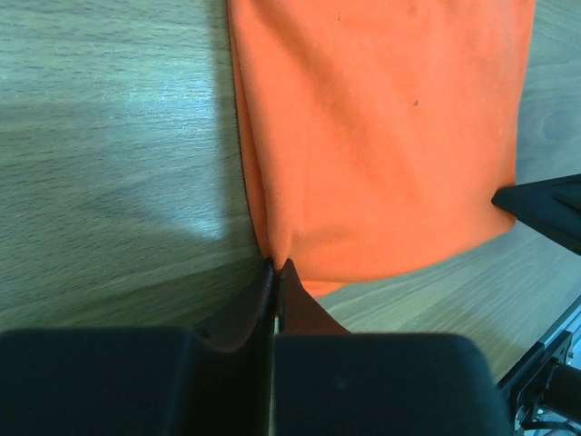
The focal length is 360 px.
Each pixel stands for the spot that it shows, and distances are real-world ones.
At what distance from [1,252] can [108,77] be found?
0.057m

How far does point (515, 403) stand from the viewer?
396 mm

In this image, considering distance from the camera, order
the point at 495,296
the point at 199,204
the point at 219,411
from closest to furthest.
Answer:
the point at 219,411
the point at 199,204
the point at 495,296

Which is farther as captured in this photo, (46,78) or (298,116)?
(298,116)

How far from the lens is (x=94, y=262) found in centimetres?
11.0

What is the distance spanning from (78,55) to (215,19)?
0.047m

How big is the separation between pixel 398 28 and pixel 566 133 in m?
0.317

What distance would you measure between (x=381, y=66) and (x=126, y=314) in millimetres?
149

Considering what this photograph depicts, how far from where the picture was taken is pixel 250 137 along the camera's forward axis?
0.135 m

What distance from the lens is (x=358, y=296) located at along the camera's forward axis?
196 mm

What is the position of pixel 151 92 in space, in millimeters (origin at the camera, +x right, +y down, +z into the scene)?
(-45, -41, 112)

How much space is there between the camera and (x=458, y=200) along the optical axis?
9.01 inches

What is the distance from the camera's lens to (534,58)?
11.49 inches

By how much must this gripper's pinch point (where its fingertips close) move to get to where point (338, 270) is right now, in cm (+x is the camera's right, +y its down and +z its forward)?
(2.8, 0.4, 1.9)

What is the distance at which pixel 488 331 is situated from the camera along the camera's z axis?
328mm

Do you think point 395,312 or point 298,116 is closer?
point 298,116

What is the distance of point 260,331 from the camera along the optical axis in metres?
0.076

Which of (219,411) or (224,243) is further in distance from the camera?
(224,243)

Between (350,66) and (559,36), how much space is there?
29.1 cm

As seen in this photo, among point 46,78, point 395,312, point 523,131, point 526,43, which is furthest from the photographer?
point 523,131

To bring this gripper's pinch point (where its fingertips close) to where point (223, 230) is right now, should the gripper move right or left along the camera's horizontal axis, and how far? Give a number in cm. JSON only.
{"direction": "left", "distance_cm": 2.0}

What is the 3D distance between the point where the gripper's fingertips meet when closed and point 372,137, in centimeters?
7.5

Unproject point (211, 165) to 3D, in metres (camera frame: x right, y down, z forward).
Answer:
(-0.030, -0.021, 0.129)

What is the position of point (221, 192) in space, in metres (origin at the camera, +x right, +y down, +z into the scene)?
(-0.027, -0.011, 0.134)

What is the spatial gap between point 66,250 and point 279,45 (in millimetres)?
100

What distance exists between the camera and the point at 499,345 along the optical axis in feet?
1.156

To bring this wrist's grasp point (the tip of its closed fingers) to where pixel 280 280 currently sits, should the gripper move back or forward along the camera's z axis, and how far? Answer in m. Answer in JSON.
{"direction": "back", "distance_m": 0.030}
